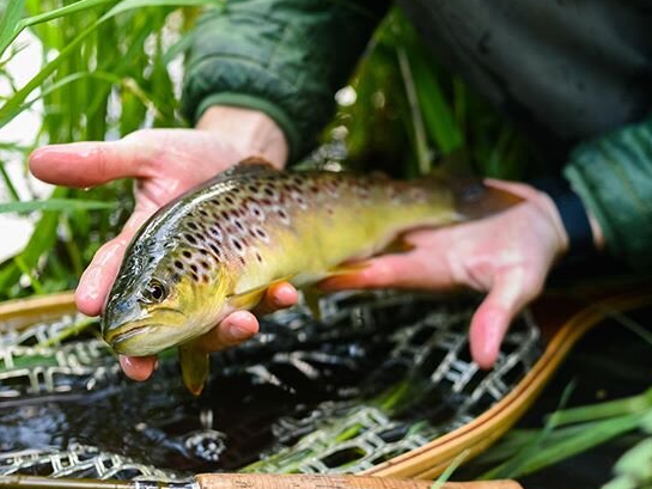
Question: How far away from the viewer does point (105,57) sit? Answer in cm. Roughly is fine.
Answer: 101 centimeters

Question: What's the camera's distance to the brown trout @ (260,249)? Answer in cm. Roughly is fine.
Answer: 85 centimeters

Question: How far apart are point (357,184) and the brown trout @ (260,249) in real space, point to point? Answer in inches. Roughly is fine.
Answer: 5 inches

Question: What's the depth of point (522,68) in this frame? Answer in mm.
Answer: 1010 millimeters

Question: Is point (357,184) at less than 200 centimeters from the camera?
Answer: Yes

